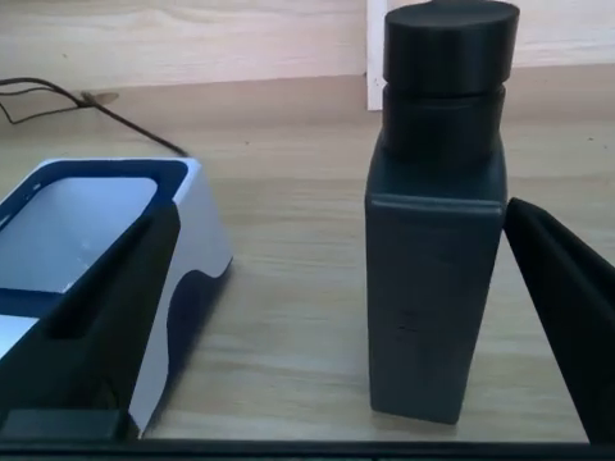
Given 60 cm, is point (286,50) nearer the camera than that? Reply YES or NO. YES
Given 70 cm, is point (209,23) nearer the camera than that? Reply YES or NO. YES
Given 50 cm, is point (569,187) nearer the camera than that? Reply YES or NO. YES
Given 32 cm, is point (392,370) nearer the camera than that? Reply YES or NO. YES
